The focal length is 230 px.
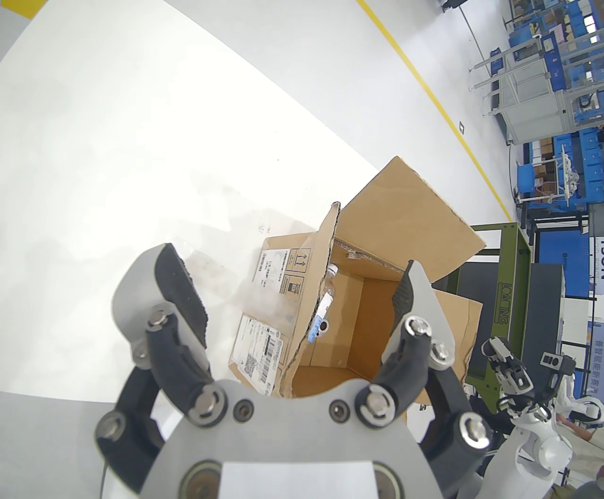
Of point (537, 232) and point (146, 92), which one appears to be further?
point (537, 232)

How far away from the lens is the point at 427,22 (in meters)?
2.057

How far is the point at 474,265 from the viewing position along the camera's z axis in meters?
1.411

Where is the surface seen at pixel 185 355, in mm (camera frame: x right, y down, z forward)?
(-37, 35, 75)

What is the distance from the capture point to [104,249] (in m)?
0.292

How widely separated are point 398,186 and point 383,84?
1919mm

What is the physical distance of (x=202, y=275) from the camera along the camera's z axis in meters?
0.362

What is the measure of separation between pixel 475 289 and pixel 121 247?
167.7 cm

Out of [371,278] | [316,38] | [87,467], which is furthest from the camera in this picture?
[316,38]

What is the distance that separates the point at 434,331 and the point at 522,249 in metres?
1.391

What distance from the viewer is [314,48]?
4.206 feet

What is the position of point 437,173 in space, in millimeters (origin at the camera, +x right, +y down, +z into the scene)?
(1413, -767, 2165)

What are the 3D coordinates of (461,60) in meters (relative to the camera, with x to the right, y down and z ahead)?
(2.064, -2.350, 2.535)

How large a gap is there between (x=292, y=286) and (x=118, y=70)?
1.280ft

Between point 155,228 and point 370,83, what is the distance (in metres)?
1.873

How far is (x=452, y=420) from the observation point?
6.6cm

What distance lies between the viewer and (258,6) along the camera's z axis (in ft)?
3.520

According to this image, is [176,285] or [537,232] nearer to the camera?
[176,285]

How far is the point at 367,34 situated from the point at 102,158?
6.842 ft

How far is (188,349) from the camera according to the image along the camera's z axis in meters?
0.081

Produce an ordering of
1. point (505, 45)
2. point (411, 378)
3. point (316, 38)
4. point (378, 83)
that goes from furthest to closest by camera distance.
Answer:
point (505, 45), point (378, 83), point (316, 38), point (411, 378)

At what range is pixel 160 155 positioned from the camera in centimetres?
32.8

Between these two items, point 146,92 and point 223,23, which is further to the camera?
point 223,23
